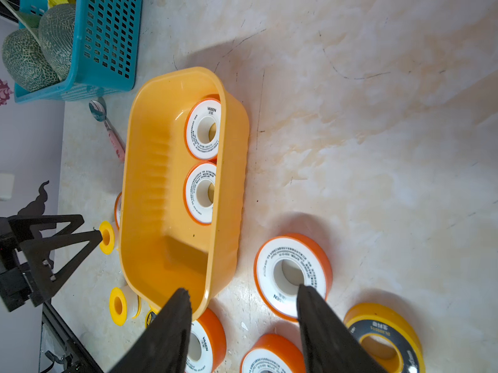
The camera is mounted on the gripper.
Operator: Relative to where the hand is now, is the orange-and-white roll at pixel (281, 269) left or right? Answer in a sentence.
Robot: Relative to my fingers, the orange-and-white roll at pixel (281, 269) is on my right.
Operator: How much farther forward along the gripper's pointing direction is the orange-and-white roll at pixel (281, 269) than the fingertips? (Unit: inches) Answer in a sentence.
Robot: The fingertips would come level with the orange-and-white roll at pixel (281, 269) after a forward move of 3.5 inches.
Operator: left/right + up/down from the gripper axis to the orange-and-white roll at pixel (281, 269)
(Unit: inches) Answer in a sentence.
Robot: The alignment correction needed for the orange-and-white roll at pixel (281, 269) in the end effector's frame is 1.4 inches right and 3.3 inches down.
